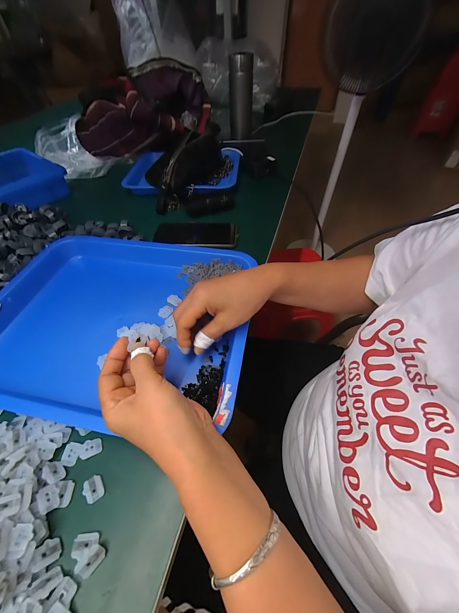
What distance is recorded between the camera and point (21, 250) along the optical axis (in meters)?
0.439

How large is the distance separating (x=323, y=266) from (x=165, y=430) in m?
0.287

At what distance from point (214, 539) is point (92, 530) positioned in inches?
5.24

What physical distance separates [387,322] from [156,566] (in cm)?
31.9

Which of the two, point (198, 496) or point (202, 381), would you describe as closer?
point (198, 496)

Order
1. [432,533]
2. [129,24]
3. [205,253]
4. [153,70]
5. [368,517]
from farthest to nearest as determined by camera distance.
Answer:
1. [129,24]
2. [153,70]
3. [205,253]
4. [368,517]
5. [432,533]

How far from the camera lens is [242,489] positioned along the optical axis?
20.1cm

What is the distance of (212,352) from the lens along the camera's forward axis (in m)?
0.336

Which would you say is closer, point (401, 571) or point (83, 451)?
point (401, 571)

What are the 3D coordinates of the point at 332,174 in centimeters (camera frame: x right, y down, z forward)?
(49.2, -62.9, 117.5)

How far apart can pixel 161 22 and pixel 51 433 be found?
5.545ft

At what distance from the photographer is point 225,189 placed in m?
0.582

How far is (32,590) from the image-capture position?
7.80 inches

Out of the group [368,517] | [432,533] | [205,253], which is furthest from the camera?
[205,253]

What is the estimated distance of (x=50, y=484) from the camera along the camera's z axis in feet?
0.801

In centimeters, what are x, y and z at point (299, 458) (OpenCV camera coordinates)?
(11.1, 24.0, 39.1)

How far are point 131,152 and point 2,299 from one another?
58.5cm

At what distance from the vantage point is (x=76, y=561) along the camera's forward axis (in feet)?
0.701

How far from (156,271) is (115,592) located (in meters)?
0.396

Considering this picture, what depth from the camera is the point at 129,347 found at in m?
0.255

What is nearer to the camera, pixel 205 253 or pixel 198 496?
pixel 198 496

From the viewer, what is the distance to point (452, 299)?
0.219 metres

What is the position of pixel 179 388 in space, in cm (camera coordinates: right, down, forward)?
(-6.2, 10.1, 30.6)
